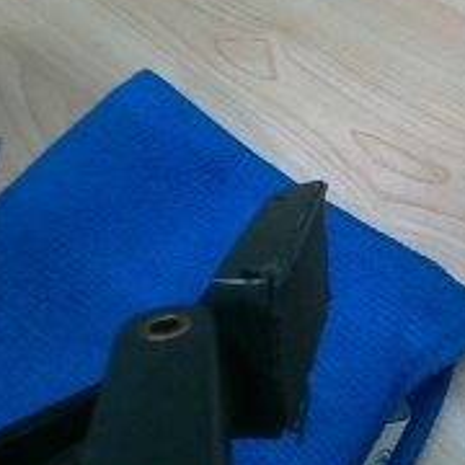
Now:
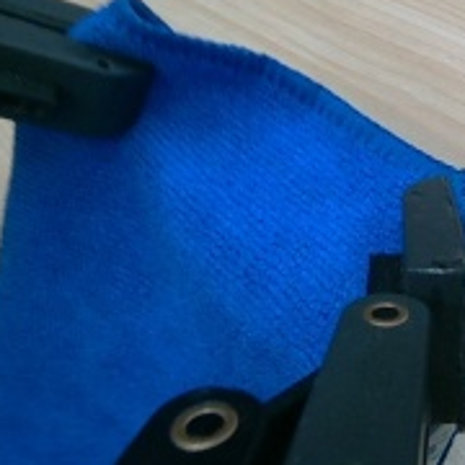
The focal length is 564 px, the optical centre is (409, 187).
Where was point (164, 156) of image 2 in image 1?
moved
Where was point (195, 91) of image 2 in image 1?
moved
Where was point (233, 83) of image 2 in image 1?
moved
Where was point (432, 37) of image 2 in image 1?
out of view
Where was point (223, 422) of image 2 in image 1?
on the gripper
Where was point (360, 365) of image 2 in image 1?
on the gripper
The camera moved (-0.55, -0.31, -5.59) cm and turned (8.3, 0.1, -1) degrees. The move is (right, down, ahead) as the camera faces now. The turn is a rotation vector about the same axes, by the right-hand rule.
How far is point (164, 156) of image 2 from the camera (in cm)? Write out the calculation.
Match in image 1: it moved, so can't triangulate
Estimated depth ~ 14.2 cm
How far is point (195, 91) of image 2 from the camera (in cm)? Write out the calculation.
Match in image 1: it moved, so can't triangulate
Estimated depth ~ 14.0 cm
